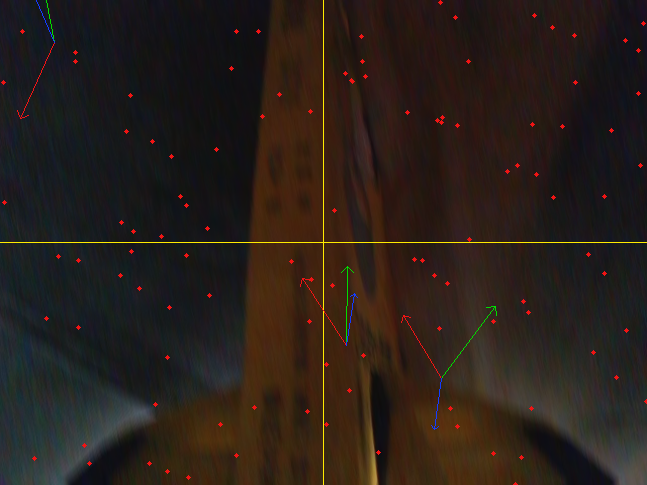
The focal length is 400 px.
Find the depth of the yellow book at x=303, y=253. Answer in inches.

2.7 inches

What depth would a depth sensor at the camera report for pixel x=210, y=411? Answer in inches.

2.8 inches

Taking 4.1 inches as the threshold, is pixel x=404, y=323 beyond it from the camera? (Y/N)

Y

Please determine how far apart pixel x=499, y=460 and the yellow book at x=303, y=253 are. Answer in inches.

1.7 inches

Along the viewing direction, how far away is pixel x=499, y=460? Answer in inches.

2.2 inches

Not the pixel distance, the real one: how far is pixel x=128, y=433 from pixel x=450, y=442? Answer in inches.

2.0 inches

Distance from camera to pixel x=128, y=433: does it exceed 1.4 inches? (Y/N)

Y

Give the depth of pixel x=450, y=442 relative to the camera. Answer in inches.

2.4 inches

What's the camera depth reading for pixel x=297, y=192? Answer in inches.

2.9 inches

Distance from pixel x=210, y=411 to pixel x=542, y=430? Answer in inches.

2.2 inches

